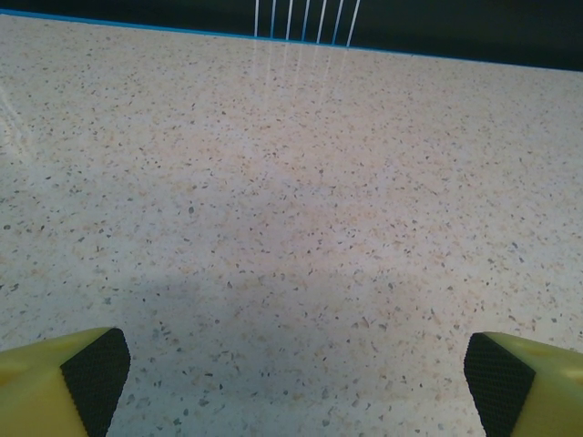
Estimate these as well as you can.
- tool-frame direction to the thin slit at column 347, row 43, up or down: up
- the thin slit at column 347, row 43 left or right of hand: right
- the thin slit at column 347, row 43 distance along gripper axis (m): 0.402
